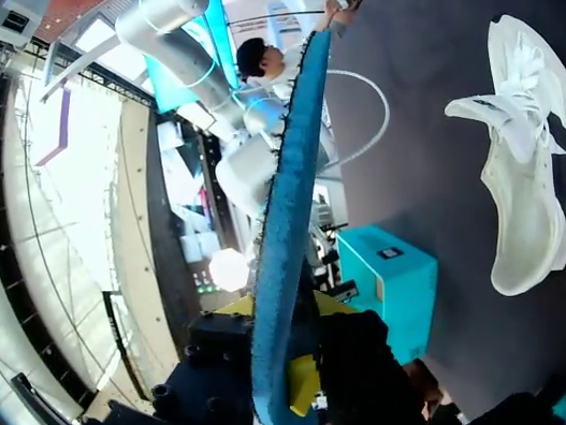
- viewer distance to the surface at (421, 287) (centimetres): 39.9
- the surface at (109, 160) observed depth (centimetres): 412.2
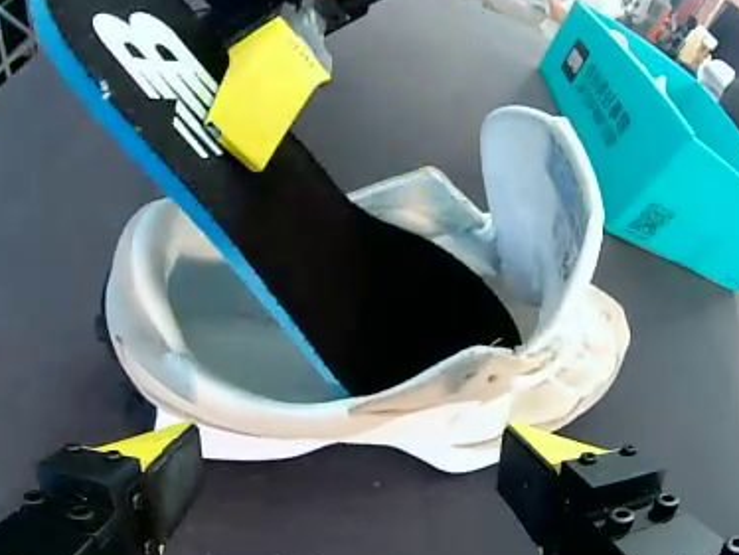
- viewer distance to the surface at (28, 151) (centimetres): 24.1
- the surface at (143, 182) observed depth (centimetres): 25.6
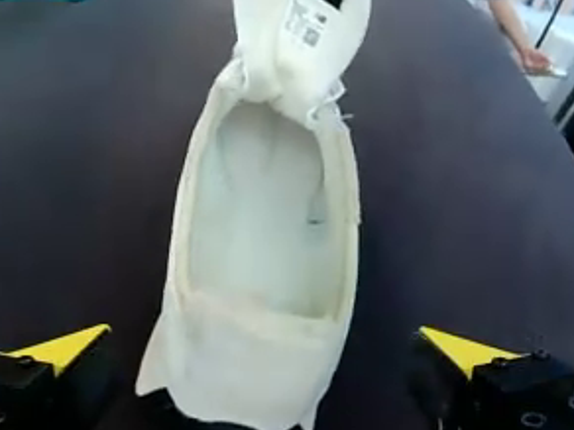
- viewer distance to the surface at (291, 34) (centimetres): 19.2
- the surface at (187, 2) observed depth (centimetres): 45.4
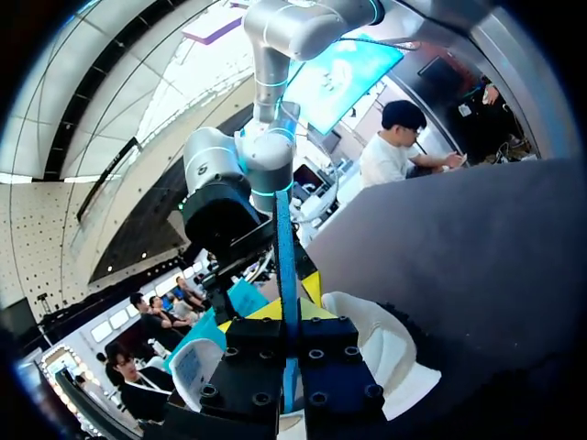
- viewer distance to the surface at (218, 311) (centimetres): 18.9
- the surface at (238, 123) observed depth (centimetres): 556.6
